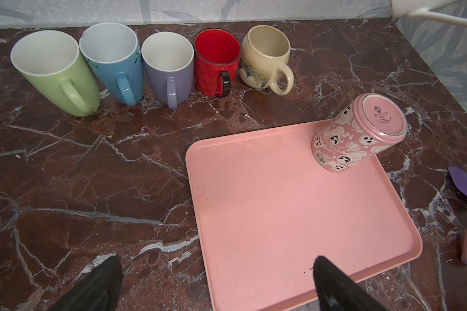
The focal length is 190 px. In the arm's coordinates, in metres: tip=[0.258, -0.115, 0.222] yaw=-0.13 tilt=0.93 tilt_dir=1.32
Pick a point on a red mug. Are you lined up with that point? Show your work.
Red mug: pixel (217, 48)
Going straight down, the gripper lands at: (199, 260)
Error right in the picture ~ 0.020 m
Error up in the picture ~ 0.358 m
Picture right, in the arm's axes = (cos(yaw), sin(yaw)) = (cos(-0.13), sin(-0.13)) = (0.992, -0.130)
Picture up, in the arm's axes = (-sin(yaw), cos(yaw)) = (0.130, 0.992)
Move = error right * picture right + error up * picture up = 0.020 * (0.992, -0.130) + 0.358 * (0.130, 0.992) = (0.066, 0.353) m
Target = tip + move = (0.258, -0.115) + (0.066, 0.353) = (0.324, 0.238) m
Distance to move = sqrt(0.066**2 + 0.353**2) = 0.359 m
Lined up (within 0.02 m)? 0.359 >= 0.02, so no
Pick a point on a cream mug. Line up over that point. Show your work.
Cream mug: pixel (266, 44)
Going straight down, the gripper lands at: (199, 260)
Error right in the picture ~ 0.124 m
Error up in the picture ~ 0.381 m
Picture right, in the arm's axes = (cos(yaw), sin(yaw)) = (cos(-0.13), sin(-0.13)) = (0.992, -0.130)
Picture up, in the arm's axes = (-sin(yaw), cos(yaw)) = (0.130, 0.992)
Move = error right * picture right + error up * picture up = 0.124 * (0.992, -0.130) + 0.381 * (0.130, 0.992) = (0.173, 0.362) m
Target = tip + move = (0.258, -0.115) + (0.173, 0.362) = (0.431, 0.247) m
Distance to move = sqrt(0.173**2 + 0.362**2) = 0.401 m
Lined up before the move (within 0.02 m)? 0.401 >= 0.02, so no
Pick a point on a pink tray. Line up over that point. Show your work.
Pink tray: pixel (280, 211)
Going straight down, the gripper lands at: (199, 260)
Error right in the picture ~ 0.135 m
Error up in the picture ~ 0.069 m
Picture right, in the arm's axes = (cos(yaw), sin(yaw)) = (cos(-0.13), sin(-0.13)) = (0.992, -0.130)
Picture up, in the arm's axes = (-sin(yaw), cos(yaw)) = (0.130, 0.992)
Move = error right * picture right + error up * picture up = 0.135 * (0.992, -0.130) + 0.069 * (0.130, 0.992) = (0.143, 0.051) m
Target = tip + move = (0.258, -0.115) + (0.143, 0.051) = (0.401, -0.064) m
Distance to move = sqrt(0.143**2 + 0.051**2) = 0.152 m
Lined up before the move (within 0.02 m)? 0.152 >= 0.02, so no
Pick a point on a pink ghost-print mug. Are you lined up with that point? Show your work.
Pink ghost-print mug: pixel (368, 127)
Going straight down, the gripper lands at: (199, 260)
Error right in the picture ~ 0.230 m
Error up in the picture ~ 0.160 m
Picture right, in the arm's axes = (cos(yaw), sin(yaw)) = (cos(-0.13), sin(-0.13)) = (0.992, -0.130)
Picture up, in the arm's axes = (-sin(yaw), cos(yaw)) = (0.130, 0.992)
Move = error right * picture right + error up * picture up = 0.230 * (0.992, -0.130) + 0.160 * (0.130, 0.992) = (0.249, 0.129) m
Target = tip + move = (0.258, -0.115) + (0.249, 0.129) = (0.507, 0.014) m
Distance to move = sqrt(0.249**2 + 0.129**2) = 0.280 m
Lined up (within 0.02 m)? 0.280 >= 0.02, so no
